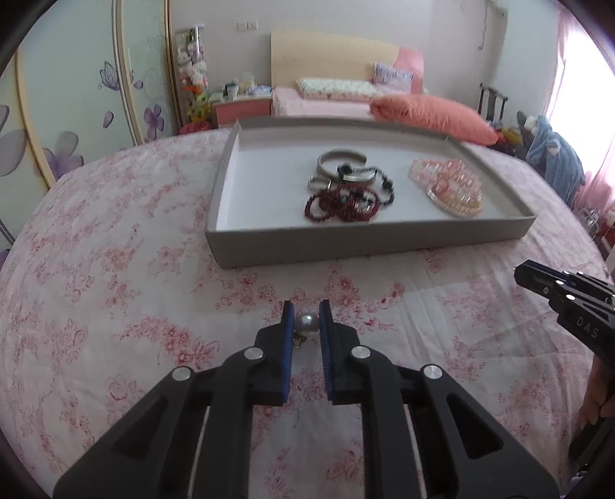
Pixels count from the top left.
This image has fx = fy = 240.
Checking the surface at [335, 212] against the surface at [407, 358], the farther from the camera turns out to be the surface at [335, 212].
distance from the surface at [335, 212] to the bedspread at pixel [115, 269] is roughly 18.6 cm
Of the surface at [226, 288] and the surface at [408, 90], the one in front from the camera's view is the surface at [226, 288].
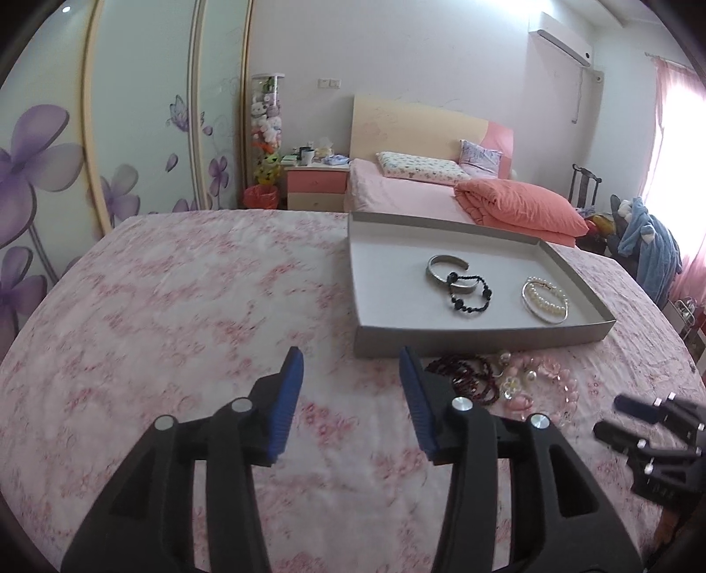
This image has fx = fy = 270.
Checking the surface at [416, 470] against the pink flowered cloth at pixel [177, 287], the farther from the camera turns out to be the pink flowered cloth at pixel [177, 287].
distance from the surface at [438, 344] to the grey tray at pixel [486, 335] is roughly 3.9 cm
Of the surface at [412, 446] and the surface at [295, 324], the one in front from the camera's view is the surface at [412, 446].
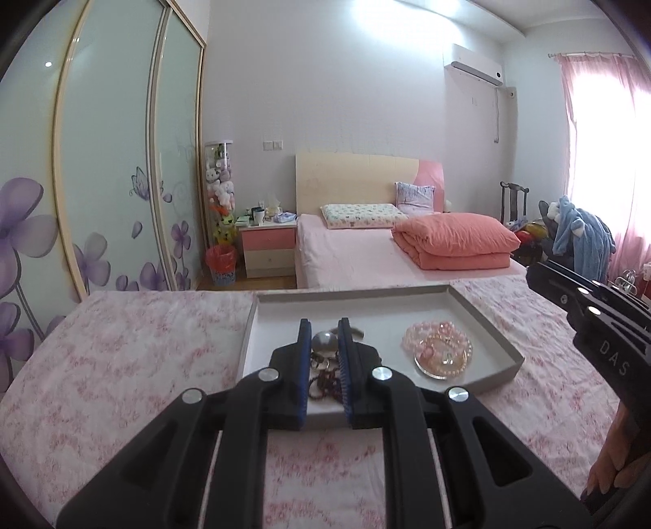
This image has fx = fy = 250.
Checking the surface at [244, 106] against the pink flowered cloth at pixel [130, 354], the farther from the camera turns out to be the surface at [244, 106].
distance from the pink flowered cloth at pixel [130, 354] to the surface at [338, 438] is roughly 29.3 cm
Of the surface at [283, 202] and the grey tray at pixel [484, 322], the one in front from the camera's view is the grey tray at pixel [484, 322].
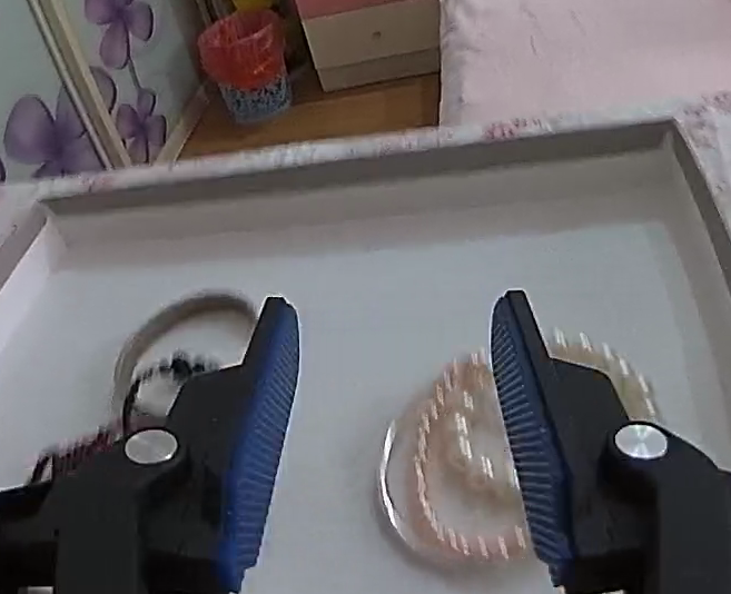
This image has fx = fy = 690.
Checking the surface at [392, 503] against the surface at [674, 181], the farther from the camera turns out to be the surface at [674, 181].
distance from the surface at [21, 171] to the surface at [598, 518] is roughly 152.5 cm
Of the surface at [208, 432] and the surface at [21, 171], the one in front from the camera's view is the surface at [208, 432].
